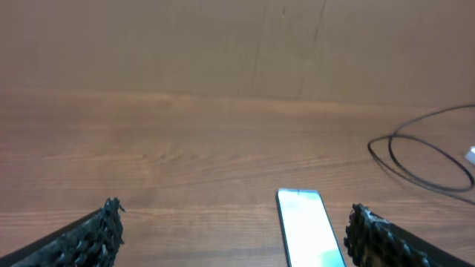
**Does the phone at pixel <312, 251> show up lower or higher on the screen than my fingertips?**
Lower.

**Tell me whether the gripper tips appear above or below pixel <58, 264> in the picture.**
Above.

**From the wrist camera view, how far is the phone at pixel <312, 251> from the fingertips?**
283mm.

